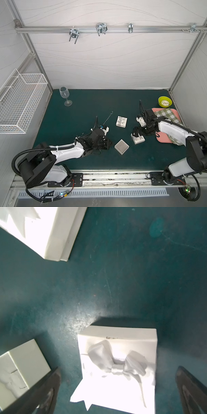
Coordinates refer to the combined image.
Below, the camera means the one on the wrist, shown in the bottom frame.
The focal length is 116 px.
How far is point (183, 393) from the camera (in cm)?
8.8
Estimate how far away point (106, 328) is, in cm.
12.5
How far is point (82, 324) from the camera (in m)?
0.140
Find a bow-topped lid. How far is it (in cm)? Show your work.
Position in the image: (126, 389)
Endpoints: (81, 366), (155, 371)
Size in pixels = sqrt((155 - 81)^2 + (371 - 366)^2) = 74 px
Physical size: about 7.1 cm
Depth = focal length * physical size / size in pixels = 116 * 7.1 / 74 = 11.1 cm
